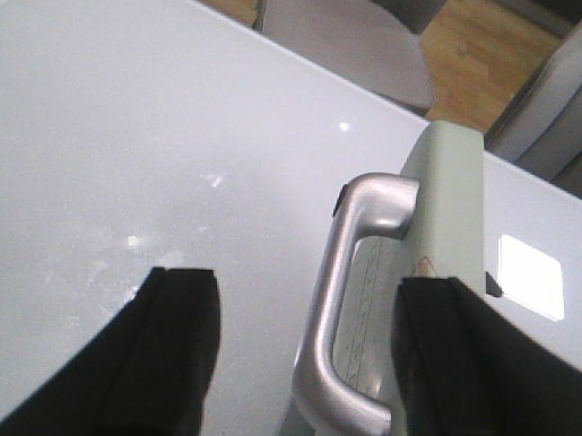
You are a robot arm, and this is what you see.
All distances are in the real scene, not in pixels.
- How far off is the point at [420, 330] from the point at [246, 286]?
- It comes to 0.397 m.
- What's the extra depth of the point at [226, 322] beyond the point at [433, 148]?
- Roughly 0.152 m farther from the camera.
- For this image, determine the depth of the point at [269, 286].
- The camera is 0.495 m from the point at [269, 286].
